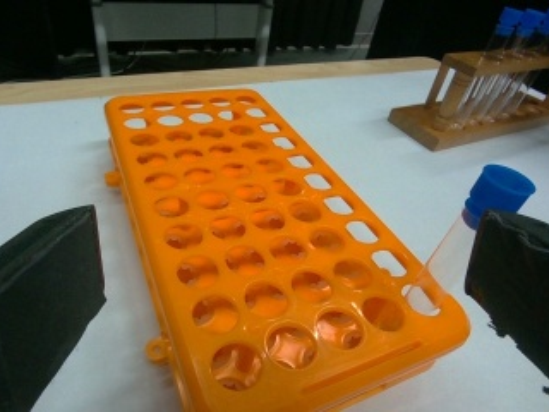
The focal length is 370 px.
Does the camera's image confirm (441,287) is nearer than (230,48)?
Yes

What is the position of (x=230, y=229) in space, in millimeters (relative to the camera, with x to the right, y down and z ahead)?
(-23, 12, 190)

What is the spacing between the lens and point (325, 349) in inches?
5.63

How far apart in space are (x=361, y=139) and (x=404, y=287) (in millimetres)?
232

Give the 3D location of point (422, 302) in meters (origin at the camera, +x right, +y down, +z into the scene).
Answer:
(0.064, 0.042, 0.166)

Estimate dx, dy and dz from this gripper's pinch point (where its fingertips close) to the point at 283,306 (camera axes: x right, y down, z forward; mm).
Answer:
(2, 34, 43)

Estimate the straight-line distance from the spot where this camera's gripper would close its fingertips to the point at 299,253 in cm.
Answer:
7.4

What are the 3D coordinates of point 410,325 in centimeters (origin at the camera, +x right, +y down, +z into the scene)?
(5.6, 4.9, 15.8)

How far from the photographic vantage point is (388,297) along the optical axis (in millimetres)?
168

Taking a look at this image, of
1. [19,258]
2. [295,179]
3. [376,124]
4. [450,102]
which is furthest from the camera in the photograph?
[376,124]

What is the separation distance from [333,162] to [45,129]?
255 mm

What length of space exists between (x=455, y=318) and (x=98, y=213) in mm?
216

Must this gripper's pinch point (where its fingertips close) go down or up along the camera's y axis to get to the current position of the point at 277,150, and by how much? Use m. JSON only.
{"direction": "up", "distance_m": 0.045}

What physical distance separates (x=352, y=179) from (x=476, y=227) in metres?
0.194

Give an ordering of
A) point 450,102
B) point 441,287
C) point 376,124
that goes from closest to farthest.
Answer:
1. point 441,287
2. point 450,102
3. point 376,124

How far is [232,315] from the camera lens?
0.150m

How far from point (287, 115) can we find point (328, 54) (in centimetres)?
241.9

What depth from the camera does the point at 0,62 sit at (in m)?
1.524

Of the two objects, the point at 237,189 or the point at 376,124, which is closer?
the point at 237,189

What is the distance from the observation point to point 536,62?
1.246ft

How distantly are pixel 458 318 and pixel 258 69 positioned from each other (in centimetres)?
46.4

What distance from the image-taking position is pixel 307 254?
7.09 inches

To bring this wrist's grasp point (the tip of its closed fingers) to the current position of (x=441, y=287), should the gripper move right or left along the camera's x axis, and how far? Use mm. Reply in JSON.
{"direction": "right", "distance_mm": 67}

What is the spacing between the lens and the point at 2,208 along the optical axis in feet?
0.763

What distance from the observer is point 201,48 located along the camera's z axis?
219.5 centimetres

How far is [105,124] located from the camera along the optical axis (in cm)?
33.0
